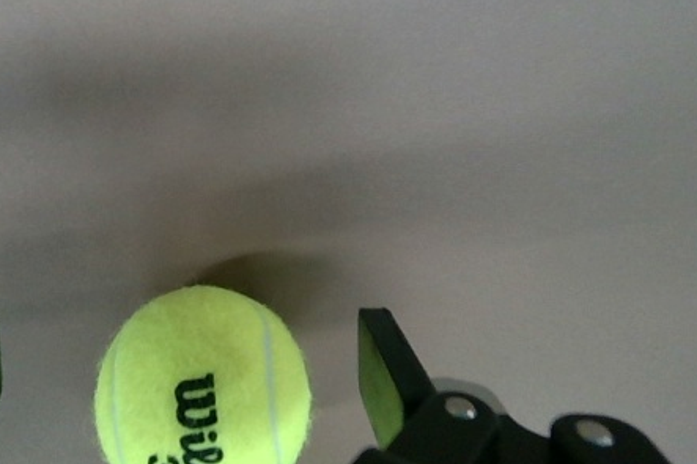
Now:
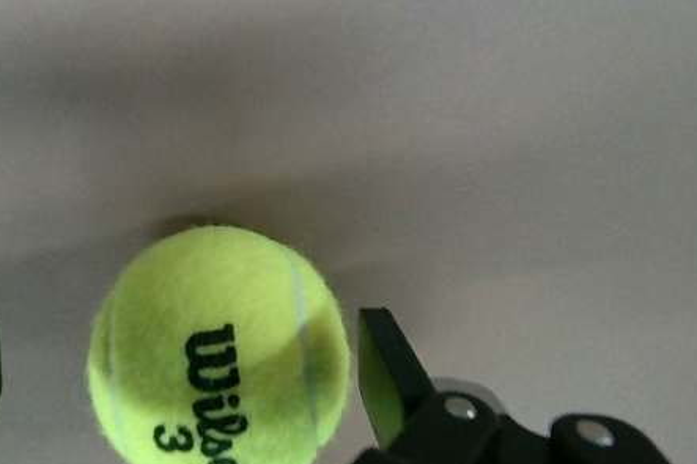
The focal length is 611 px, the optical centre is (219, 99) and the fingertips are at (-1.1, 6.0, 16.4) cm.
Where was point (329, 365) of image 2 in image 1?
[291, 406]
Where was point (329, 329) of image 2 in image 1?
[292, 376]
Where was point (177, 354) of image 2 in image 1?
[167, 399]
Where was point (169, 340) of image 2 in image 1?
[160, 387]
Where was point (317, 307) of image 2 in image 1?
[282, 358]
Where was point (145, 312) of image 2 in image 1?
[142, 363]
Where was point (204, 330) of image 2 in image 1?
[189, 378]
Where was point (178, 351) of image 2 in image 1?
[168, 396]
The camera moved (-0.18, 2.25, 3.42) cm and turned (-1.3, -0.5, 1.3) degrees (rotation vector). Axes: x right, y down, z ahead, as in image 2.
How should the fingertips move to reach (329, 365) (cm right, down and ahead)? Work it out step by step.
Same point in image 1: (291, 406)
Lens distortion: small
With the camera's turn undone = (291, 406) rotated by (1.3, 0.5, -1.3) degrees = (302, 387)
Shift in x = 302 - 329 = -27 px
Pixels from centre = 302 - 219 = 83 px
Depth = (focal length * move right - pixels from centre * move ahead) / shift = (611 * (-0.18) - 83 * 3.42) / (-27) = (-109.98 - 283.86) / (-27) = -393.84 / (-27) = 14.6 cm
Right of the camera = (x - centre x) * depth / focal length = (329 - 219) * 14.6 / 611 = 2.6 cm
Down from the camera = (y - centre y) * depth / focal length = (365 - 99) * 14.6 / 611 = 6.4 cm
Offset = (right, down, depth) - fingertips = (2.6, 6.4, 14.6) - (-1.1, 6.0, 16.4) = (3.7, 0.4, -1.8) cm
Would the fingertips close on that exact spot? maybe
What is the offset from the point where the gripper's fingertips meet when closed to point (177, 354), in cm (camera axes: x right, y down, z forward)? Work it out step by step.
Same point in image 1: (167, 399)
Lens distortion: small
With the camera's turn undone = (167, 399) rotated by (1.3, 0.5, -1.3) degrees = (179, 383)
Shift in y = 383 - 354 = 29 px
Pixels from centre = 383 - 99 = 284 px
Depth = (focal length * move down - pixels from centre * move ahead) / shift = (611 * 2.25 - 284 * 3.42) / 29 = (1374.75 - 971.28) / 29 = 403.47 / 29 = 13.9 cm
Right of the camera = (x - centre x) * depth / focal length = (177 - 219) * 13.9 / 611 = -1.0 cm
Down from the camera = (y - centre y) * depth / focal length = (354 - 99) * 13.9 / 611 = 5.8 cm
Offset = (right, down, depth) - fingertips = (-1.0, 5.8, 13.9) - (-1.1, 6.0, 16.4) = (0.1, -0.2, -2.5) cm
Would the fingertips close on that exact spot? maybe
